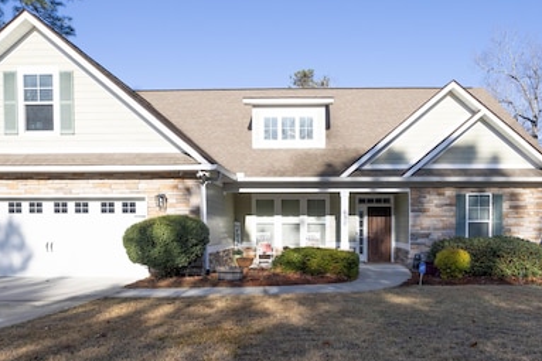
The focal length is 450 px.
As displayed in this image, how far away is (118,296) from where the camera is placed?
9.59m

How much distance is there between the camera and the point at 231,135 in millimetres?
16157

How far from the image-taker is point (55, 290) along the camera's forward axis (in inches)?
409

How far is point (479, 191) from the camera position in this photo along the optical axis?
13.0m

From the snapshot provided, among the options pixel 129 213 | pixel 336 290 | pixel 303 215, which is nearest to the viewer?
pixel 336 290

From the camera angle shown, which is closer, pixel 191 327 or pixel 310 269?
pixel 191 327

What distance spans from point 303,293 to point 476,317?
3636 millimetres

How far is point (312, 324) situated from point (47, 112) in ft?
31.7

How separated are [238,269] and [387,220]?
19.9 feet

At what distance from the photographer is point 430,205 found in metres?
13.1

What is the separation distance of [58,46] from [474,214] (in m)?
12.7

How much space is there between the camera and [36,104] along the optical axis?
41.0ft

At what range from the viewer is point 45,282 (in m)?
11.6

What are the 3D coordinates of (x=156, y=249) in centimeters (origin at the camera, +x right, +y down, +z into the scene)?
(-269, 164, 1075)

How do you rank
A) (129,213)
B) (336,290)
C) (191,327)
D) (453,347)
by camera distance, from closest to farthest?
(453,347)
(191,327)
(336,290)
(129,213)

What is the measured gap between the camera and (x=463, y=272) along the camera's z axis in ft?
37.2

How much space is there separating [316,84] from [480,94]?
19.3 m

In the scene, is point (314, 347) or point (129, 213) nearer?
point (314, 347)

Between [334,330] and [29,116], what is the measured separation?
10.4m

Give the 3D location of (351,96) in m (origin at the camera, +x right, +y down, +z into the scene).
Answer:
(3.37, -3.46, 18.32)

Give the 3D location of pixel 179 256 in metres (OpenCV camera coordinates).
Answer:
(-2.18, 1.83, 10.87)

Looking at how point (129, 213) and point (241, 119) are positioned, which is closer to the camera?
point (129, 213)

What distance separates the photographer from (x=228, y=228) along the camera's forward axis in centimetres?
1453
